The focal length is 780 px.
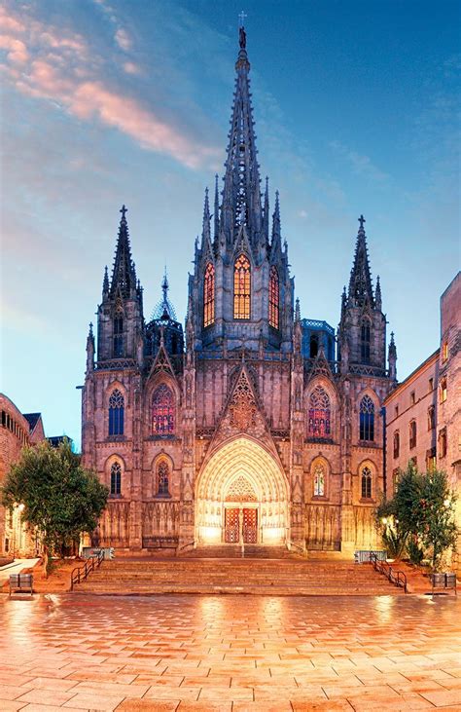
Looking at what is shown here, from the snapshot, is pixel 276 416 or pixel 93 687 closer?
pixel 93 687

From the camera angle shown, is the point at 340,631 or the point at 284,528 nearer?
the point at 340,631

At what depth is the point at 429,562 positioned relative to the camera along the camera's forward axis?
36281mm

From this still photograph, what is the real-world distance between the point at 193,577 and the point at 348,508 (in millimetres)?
21157

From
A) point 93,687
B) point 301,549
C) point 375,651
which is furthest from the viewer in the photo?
point 301,549

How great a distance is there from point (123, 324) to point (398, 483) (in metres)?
27.5

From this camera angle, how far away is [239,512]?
56.1m

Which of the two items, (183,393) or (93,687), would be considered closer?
(93,687)

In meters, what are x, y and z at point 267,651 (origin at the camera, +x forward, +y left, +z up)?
(15.38, -0.73, -5.78)

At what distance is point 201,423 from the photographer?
181ft

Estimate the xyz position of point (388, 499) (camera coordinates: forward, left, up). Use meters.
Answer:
(46.59, -9.39, -8.50)

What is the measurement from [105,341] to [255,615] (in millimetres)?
37897

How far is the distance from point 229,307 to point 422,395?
18.1 meters

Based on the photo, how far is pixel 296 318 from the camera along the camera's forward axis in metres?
56.5

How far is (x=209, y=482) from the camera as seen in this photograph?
5509 cm

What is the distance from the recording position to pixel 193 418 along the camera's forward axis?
5347cm

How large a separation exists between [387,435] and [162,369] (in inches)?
659

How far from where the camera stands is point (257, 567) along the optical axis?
3797cm

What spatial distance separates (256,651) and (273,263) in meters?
47.3

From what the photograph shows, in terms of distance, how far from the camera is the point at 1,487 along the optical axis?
118 feet

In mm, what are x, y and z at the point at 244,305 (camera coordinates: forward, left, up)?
(59562, -1071, 3842)

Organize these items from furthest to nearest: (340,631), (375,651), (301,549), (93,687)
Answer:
(301,549) → (340,631) → (375,651) → (93,687)

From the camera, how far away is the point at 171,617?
21766 millimetres
